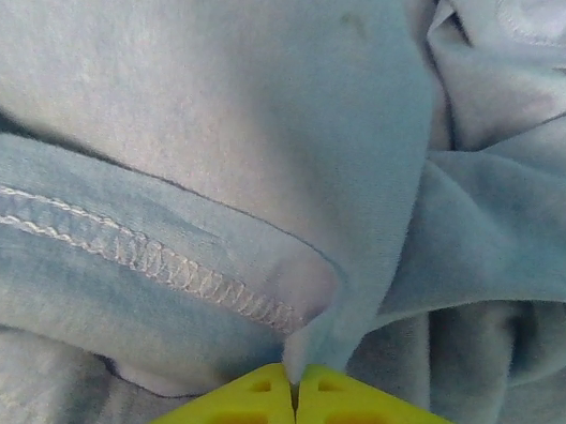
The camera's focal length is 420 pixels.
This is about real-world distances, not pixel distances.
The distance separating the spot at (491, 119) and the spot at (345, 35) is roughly 0.08 m.
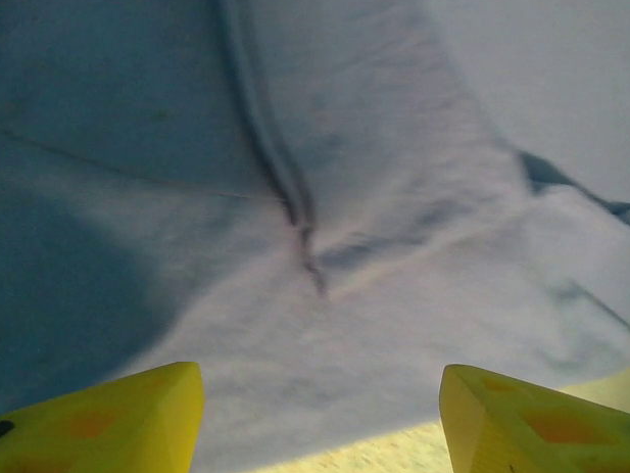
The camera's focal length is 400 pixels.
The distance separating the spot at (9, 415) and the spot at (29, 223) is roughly 0.05 m.
